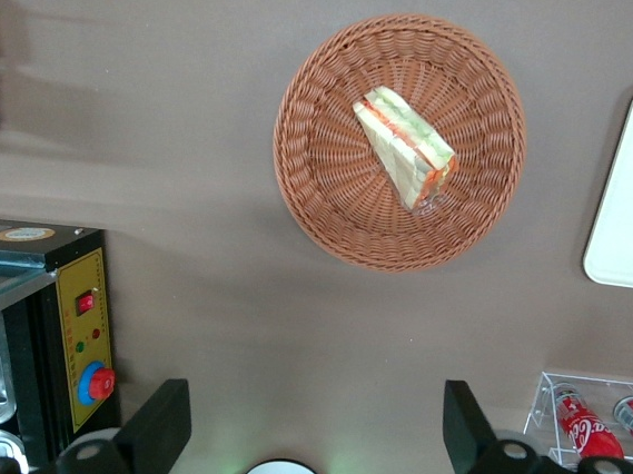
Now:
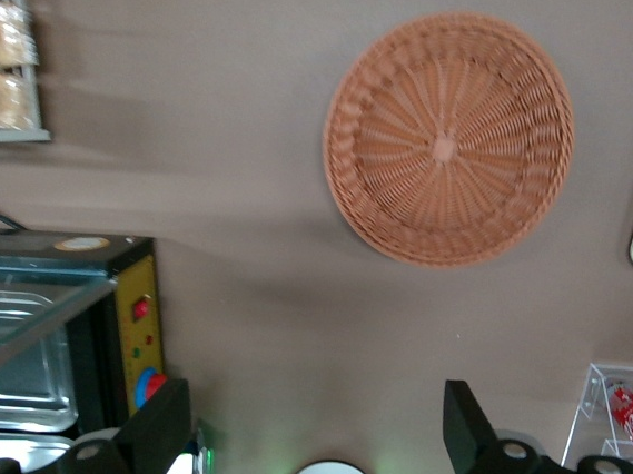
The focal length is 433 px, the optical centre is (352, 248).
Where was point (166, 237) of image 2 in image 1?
[118, 230]
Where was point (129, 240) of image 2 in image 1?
[77, 232]
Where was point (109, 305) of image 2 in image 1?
[49, 298]
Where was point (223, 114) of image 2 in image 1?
[175, 107]
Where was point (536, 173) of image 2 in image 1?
[489, 179]
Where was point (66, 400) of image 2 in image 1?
[4, 392]
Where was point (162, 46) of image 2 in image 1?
[114, 34]
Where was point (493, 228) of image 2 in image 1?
[445, 233]
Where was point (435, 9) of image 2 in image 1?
[392, 9]
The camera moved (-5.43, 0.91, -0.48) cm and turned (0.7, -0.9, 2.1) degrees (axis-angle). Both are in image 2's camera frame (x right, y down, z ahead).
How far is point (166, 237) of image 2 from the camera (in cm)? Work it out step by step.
In image 1: (118, 230)
Lens distortion: small
Without the rotation = (118, 230) rotated by (-0.7, 0.9, -2.1) degrees = (126, 244)
Parallax in x = 126 - 166 = -40 px
Pixels from centre = 126 - 352 = -226 px
Depth = (focal length * move right - pixels from centre * move ahead) / parallax = (433 * (-5.43) - (-226) * (-0.48)) / (-40) = (-2351.19 - 108.48) / (-40) = -2459.67 / (-40) = 61.5 cm
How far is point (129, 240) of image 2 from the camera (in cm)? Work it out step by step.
In image 1: (77, 232)
Lens distortion: small
Without the rotation = (77, 232) rotated by (-0.7, 0.9, -2.1) degrees = (86, 247)
Parallax in x = 86 - 129 = -43 px
Pixels from centre = 86 - 352 = -266 px
Depth = (focal length * move right - pixels from centre * move ahead) / parallax = (433 * (-5.43) - (-266) * (-0.48)) / (-43) = (-2351.19 - 127.68) / (-43) = -2478.87 / (-43) = 57.6 cm
